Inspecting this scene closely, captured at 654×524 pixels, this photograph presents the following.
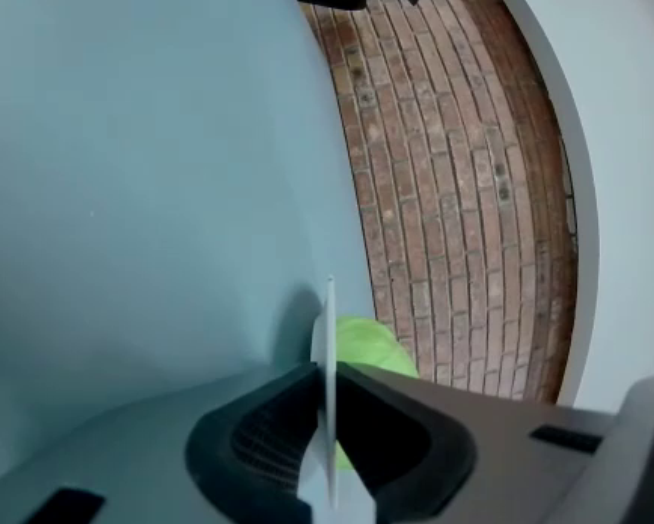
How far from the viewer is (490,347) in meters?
0.618

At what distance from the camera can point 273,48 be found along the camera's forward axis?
182 millimetres

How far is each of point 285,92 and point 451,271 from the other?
611mm

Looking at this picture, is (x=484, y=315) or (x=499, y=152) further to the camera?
(x=484, y=315)

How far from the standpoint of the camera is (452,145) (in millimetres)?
548

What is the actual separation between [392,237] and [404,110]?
37.2cm

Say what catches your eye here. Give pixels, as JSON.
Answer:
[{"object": "cabbage", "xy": [374, 344]}, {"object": "thin plate", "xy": [329, 318]}]

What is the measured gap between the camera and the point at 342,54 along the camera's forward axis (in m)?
0.558

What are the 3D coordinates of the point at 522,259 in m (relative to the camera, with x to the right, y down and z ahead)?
(0.578, -0.003, 0.555)

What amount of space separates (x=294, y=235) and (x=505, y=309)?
72.1cm

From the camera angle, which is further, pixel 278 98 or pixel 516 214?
pixel 516 214

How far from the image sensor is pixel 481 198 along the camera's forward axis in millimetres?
556

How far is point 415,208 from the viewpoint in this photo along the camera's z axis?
0.604 meters

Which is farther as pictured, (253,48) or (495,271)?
(495,271)

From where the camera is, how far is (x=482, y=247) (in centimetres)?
57.9

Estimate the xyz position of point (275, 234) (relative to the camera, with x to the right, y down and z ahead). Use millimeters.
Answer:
(-37, -20, 157)

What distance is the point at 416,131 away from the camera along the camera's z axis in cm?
56.3

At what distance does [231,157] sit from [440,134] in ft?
2.121
